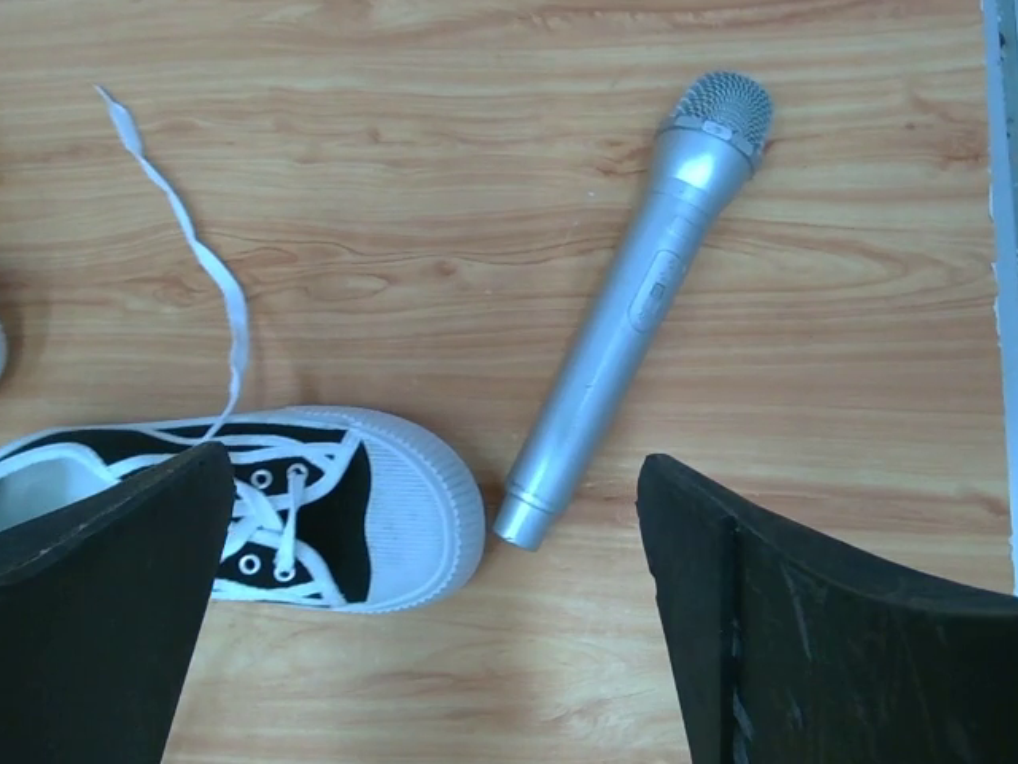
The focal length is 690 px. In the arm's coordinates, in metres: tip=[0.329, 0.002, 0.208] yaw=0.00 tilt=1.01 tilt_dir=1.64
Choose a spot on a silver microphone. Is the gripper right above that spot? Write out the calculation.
Silver microphone: at (629, 319)
Spot straight below the gripper: (495, 462)
Error right in the picture ≈ 0.064 m
Error up in the picture ≈ 0.063 m
Picture right, in the arm's axes = (cos(yaw), sin(yaw)) = (cos(0.00), sin(0.00)) = (1.000, 0.000)
Picture up, in the arm's axes = (-sin(yaw), cos(yaw)) = (0.000, 1.000)
Move = error right * picture right + error up * picture up = 0.064 * (1.000, 0.000) + 0.063 * (0.000, 1.000) = (0.064, 0.063) m
Goal = tip + move = (0.329, 0.002) + (0.064, 0.063) = (0.393, 0.065) m
Distance to move = sqrt(0.064^2 + 0.063^2) = 0.090 m
Lined up (within 0.02 m)? 0.090 >= 0.02, so no
